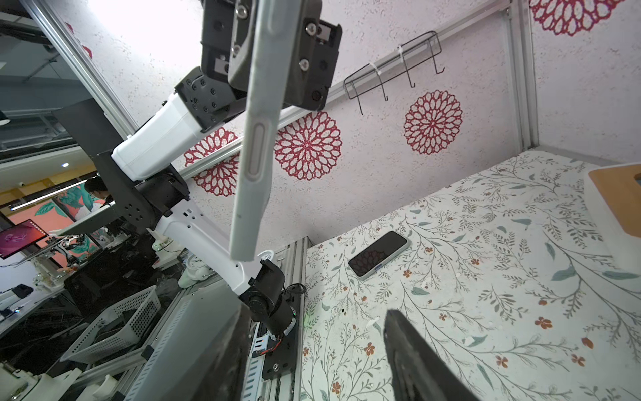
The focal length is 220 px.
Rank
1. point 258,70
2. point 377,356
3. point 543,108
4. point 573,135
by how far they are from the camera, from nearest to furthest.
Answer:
point 258,70 < point 377,356 < point 573,135 < point 543,108

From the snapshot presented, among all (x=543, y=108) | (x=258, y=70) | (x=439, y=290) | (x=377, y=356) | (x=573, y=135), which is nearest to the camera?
(x=258, y=70)

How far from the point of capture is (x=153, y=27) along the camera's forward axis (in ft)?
1.85

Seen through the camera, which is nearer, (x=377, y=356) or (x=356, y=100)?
(x=377, y=356)

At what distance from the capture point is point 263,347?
48.9 centimetres

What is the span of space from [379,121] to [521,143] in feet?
1.46

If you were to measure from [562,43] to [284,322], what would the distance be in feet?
2.75

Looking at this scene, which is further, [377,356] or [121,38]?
[121,38]

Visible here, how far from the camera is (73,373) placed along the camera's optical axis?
699mm

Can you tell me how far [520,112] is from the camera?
0.64 m

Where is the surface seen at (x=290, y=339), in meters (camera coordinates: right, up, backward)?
(-0.058, -0.280, -0.471)

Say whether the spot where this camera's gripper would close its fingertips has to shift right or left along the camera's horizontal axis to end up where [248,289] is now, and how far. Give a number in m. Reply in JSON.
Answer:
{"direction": "left", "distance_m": 0.133}

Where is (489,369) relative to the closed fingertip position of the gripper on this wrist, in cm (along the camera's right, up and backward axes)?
(22.6, -16.3, -20.1)

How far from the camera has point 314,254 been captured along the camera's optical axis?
2.269 ft

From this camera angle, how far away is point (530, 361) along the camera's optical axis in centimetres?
28.4

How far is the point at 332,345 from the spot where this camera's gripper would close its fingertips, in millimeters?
395

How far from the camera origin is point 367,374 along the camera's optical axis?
14.10 inches

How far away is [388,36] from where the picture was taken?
0.58 m

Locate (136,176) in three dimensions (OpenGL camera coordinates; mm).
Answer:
(-284, 28, -349)

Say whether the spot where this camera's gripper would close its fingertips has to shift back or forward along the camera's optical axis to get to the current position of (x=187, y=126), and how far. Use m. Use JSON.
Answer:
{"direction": "forward", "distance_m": 0.198}

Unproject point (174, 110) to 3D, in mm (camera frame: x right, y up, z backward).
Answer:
(-187, 103, -290)

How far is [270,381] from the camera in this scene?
0.42 metres

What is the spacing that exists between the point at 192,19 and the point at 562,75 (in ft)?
2.96

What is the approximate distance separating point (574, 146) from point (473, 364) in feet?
1.97

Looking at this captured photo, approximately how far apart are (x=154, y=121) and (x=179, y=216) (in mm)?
152

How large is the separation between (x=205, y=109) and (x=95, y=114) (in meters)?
0.70

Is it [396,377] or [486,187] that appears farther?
[486,187]
